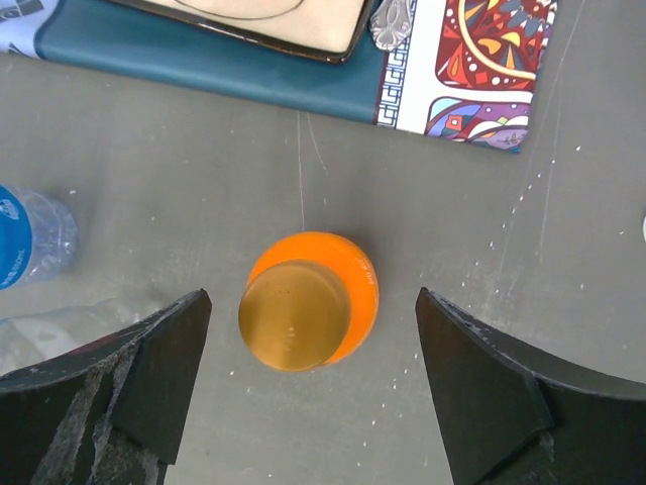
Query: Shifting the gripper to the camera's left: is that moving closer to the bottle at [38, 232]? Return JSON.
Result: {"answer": "yes"}
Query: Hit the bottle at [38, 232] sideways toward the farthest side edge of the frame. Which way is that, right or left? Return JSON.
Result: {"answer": "right"}
